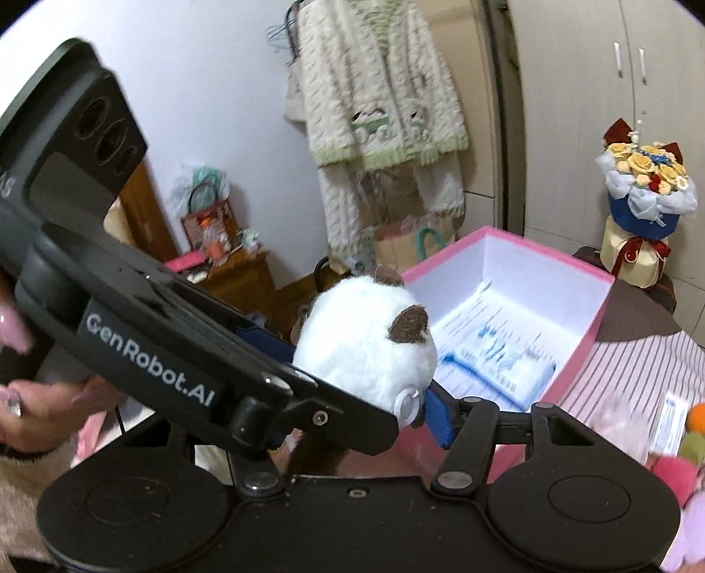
Let me know whether the point at (413, 185) is farther from the camera than 3000 mm. Write 1 for yes and 0 for no.
=> 0
The point at (456, 105) to the point at (332, 168), how far in millimetres? Roughly is fine. Digits only.
=> 486
In this picture, how far from the camera is the point at (404, 335) in millimetres? Roughly is fine. Digits only.
=> 124
I'd like to know which is nearer the camera: the point at (244, 150) or the point at (456, 105).
=> point at (456, 105)
